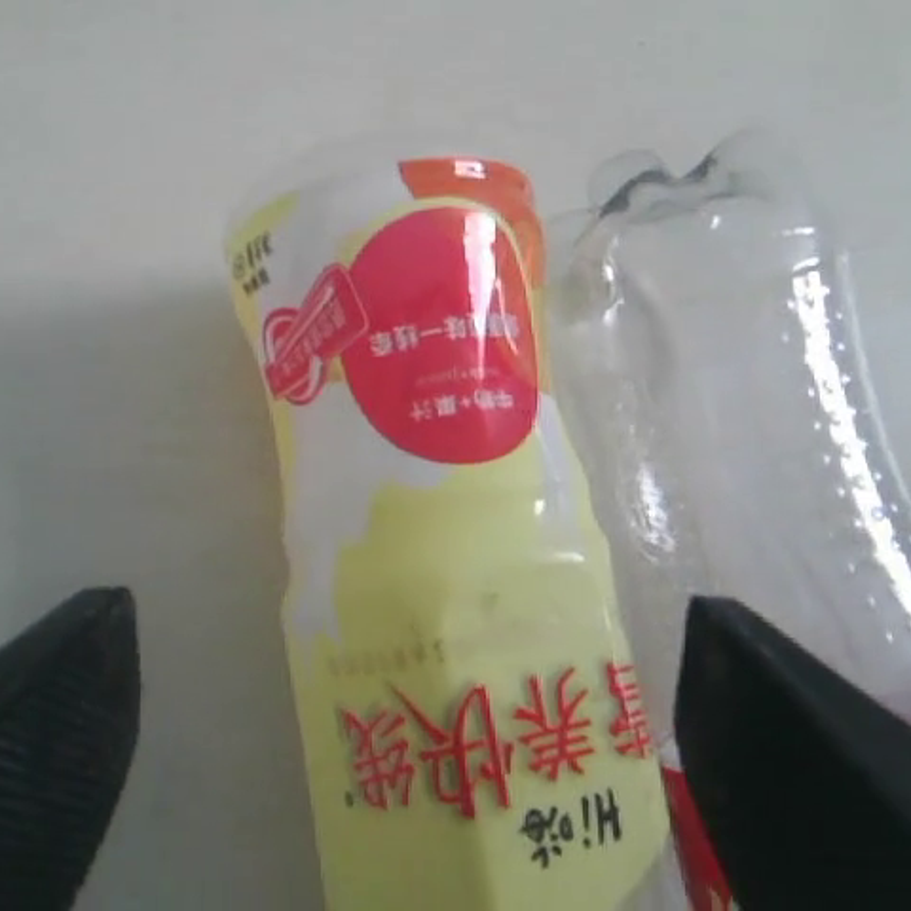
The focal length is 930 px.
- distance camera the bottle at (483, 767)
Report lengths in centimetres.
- That's 13.7 centimeters.
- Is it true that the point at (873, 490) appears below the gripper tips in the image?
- No.
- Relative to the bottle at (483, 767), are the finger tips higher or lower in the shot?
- The finger tips are higher in the shot.
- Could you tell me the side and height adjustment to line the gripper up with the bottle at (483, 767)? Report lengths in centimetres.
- Shift 0.9 centimeters right and 2.5 centimeters down.
